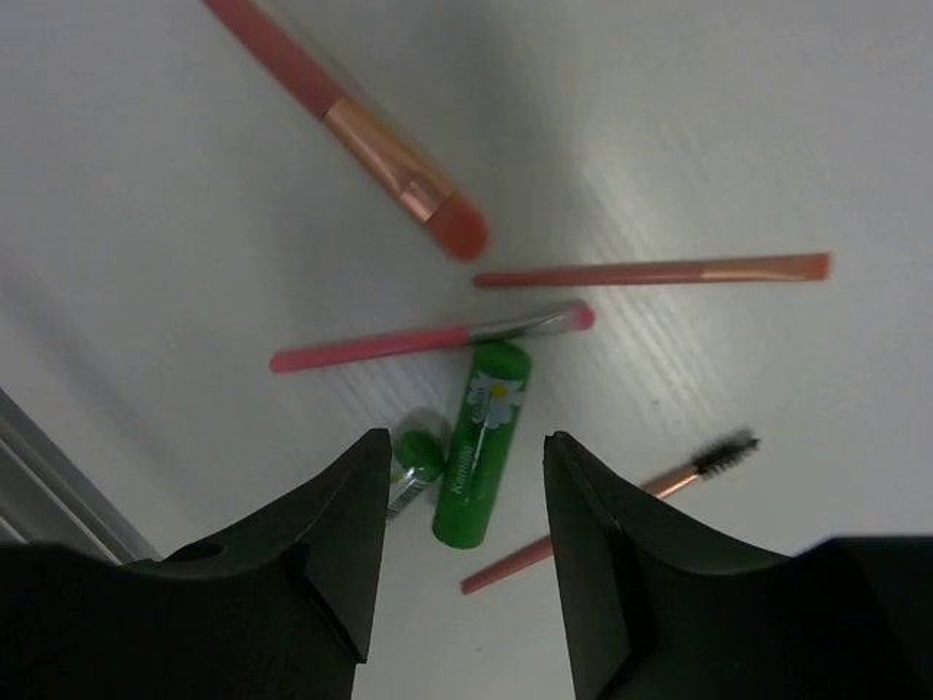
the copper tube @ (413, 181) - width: 1.2cm
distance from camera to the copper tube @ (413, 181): 16.3cm
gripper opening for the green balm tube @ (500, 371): 1.8cm
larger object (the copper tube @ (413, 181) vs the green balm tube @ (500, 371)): the green balm tube
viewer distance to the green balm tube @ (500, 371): 16.9cm
